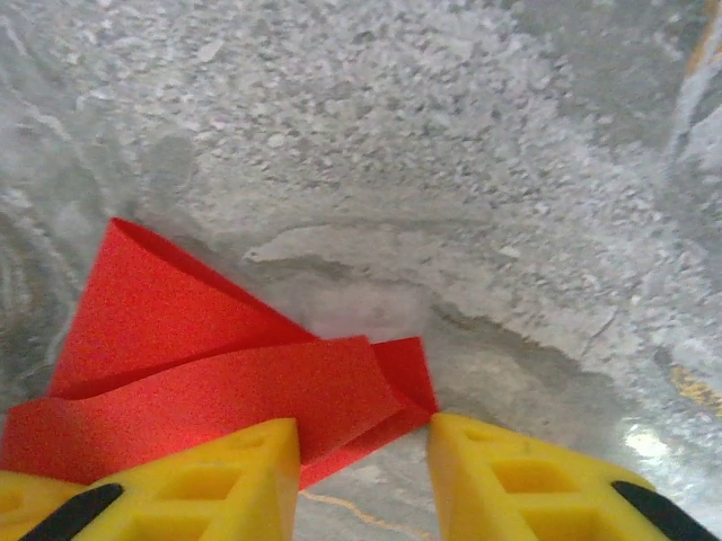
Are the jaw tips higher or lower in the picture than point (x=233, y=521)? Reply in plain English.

The jaw tips are higher in the picture.

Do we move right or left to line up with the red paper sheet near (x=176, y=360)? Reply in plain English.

The red paper sheet near (x=176, y=360) is positioned to the gripper's left.

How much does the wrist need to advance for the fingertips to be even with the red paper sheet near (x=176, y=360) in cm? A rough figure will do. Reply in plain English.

The forward distance from the fingertips along the approach axis to the red paper sheet near (x=176, y=360) is 1cm.

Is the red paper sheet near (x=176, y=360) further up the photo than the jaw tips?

Yes.

